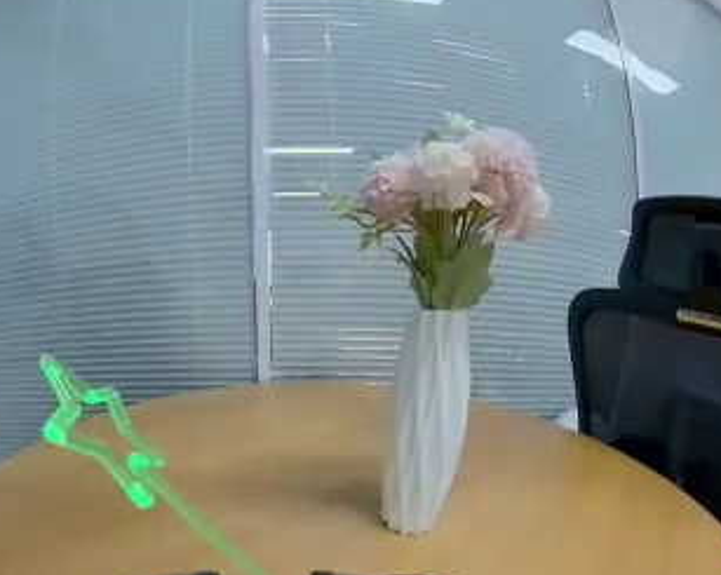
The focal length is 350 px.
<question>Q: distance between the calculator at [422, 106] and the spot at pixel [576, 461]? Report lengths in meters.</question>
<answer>Not found</answer>
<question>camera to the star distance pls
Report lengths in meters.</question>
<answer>0.456</answer>
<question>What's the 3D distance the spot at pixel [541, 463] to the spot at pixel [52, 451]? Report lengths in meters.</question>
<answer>0.734</answer>
